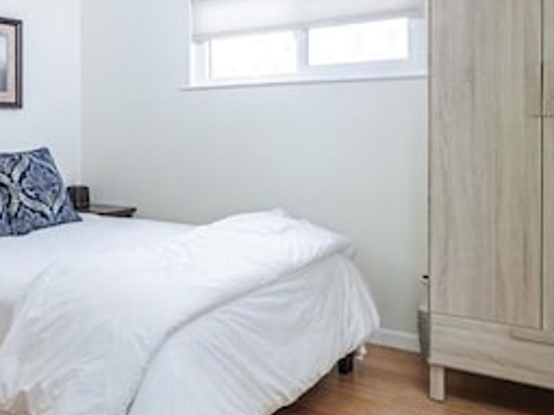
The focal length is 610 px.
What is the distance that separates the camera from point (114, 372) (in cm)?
169

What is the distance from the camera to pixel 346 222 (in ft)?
11.8

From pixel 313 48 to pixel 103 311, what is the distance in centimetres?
236

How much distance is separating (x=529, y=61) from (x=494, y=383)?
1.47m

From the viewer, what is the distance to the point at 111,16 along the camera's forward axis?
4166 millimetres

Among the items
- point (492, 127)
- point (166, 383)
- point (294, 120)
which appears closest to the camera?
point (166, 383)

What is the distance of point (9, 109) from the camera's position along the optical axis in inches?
147

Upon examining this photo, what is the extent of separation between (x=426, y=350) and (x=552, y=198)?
97 centimetres

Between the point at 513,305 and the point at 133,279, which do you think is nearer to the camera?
the point at 133,279

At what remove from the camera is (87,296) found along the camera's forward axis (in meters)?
1.83

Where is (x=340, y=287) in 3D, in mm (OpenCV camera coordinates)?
(242, 340, 2866)

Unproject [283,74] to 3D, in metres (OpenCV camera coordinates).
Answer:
(0.02, -0.81, 3.74)

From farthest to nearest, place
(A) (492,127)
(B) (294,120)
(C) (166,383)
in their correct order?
(B) (294,120) > (A) (492,127) > (C) (166,383)

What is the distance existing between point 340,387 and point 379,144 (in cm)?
128

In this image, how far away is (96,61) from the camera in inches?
168

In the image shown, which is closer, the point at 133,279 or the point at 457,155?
the point at 133,279

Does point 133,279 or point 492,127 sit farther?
point 492,127

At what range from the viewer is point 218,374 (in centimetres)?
190

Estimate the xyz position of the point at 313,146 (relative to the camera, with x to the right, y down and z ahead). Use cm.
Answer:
(18, -36, 361)

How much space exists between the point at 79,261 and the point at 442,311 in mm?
1581

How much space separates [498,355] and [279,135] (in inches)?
63.2

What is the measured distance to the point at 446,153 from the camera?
9.19ft

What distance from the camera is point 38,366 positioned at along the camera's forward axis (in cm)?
181
